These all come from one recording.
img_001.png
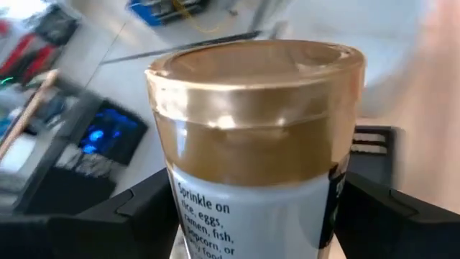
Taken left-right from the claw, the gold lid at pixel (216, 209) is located 0.014 m to the left.
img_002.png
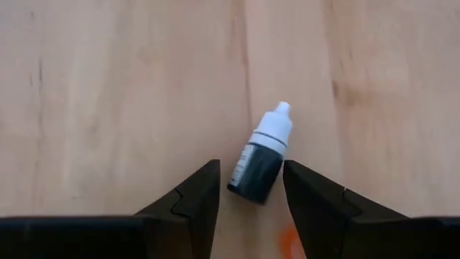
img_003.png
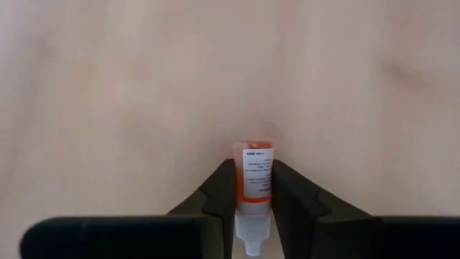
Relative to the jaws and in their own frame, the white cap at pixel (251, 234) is 0.002 m to the left, 0.017 m down and 0.021 m back.
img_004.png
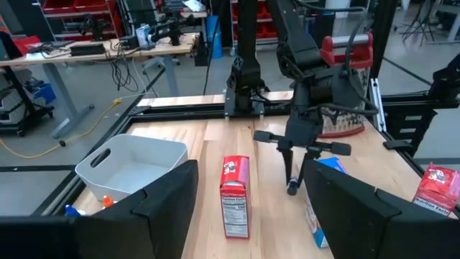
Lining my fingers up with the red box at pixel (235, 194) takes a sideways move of 0.006 m to the left.
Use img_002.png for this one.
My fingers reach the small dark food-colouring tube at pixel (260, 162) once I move 0.002 m to the right, 0.009 m up and 0.007 m back.
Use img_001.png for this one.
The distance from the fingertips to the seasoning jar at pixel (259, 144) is 0.054 m.
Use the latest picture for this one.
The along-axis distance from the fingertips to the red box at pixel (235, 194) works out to 0.182 m.
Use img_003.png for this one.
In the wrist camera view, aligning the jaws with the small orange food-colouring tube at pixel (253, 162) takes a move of 0.002 m to the left and 0.012 m up.
